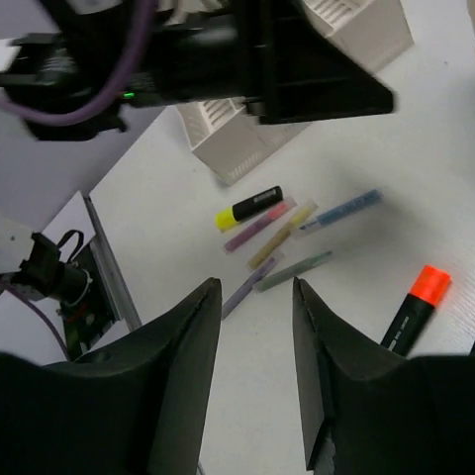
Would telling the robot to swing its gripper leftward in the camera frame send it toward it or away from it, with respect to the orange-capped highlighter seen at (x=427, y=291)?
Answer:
Away from it
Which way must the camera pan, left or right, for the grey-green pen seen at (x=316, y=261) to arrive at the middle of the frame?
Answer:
Right
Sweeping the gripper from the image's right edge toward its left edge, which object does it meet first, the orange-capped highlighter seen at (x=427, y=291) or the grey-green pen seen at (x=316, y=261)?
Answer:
The orange-capped highlighter
